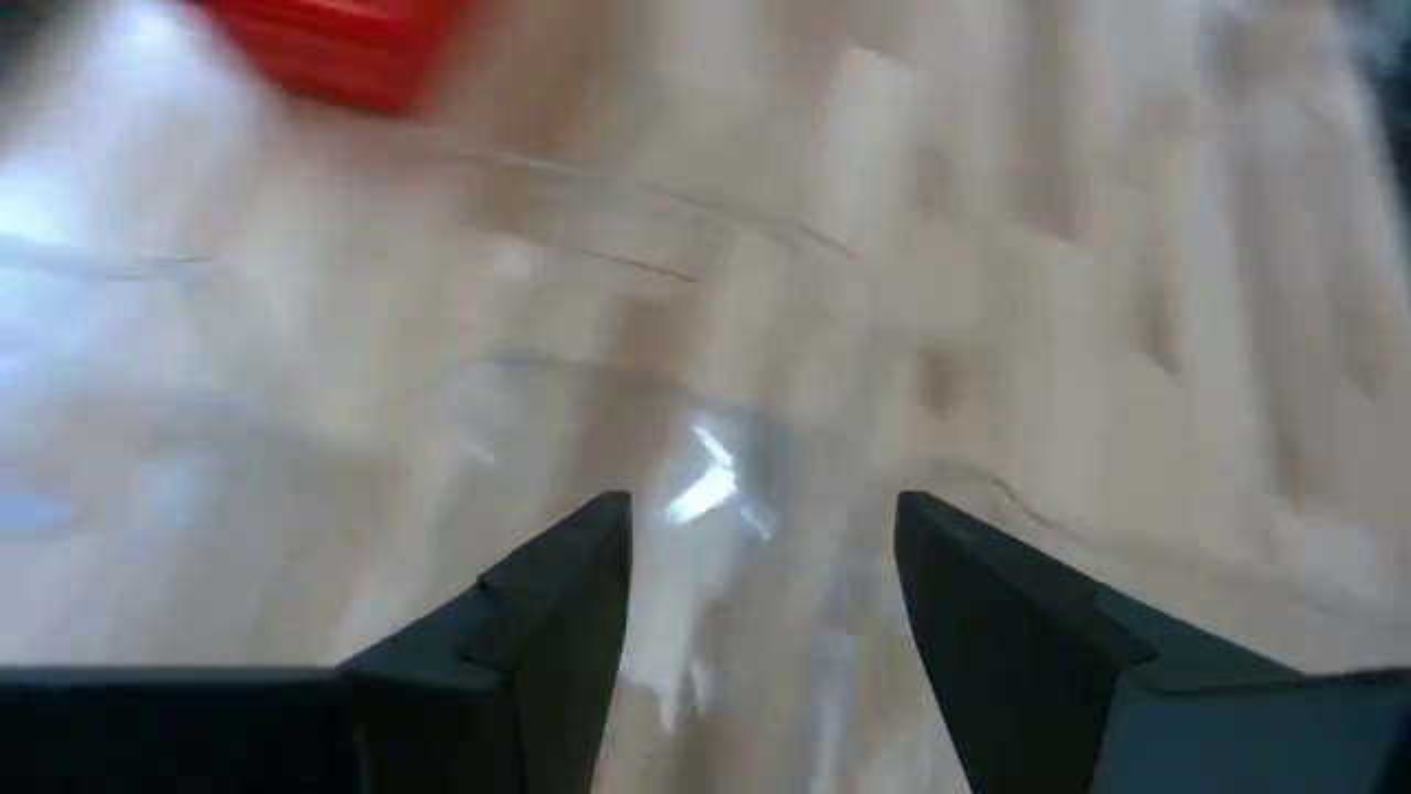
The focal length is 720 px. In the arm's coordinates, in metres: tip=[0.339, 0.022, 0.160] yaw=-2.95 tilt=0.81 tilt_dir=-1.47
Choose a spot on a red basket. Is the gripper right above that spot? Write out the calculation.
Red basket: at (331, 45)
Where the gripper would land: (695, 662)
Offset right in the image ~ -0.169 m
Offset up in the image ~ 0.253 m
Image right, in the arm's axes = (cos(yaw), sin(yaw)) = (cos(-2.95), sin(-2.95)) = (-0.982, -0.190)
Image up, in the arm's axes = (-sin(yaw), cos(yaw)) = (0.190, -0.982)
Move = offset right * image right + offset up * image up = -0.169 * (-0.982, -0.190) + 0.253 * (0.190, -0.982) = (0.214, -0.216) m
Target = tip + move = (0.339, 0.022) + (0.214, -0.216) = (0.553, -0.194) m
Length of the move = sqrt(0.214**2 + (-0.216)**2) = 0.304 m
Lined up (within 0.02 m)? 0.304 >= 0.02, so no
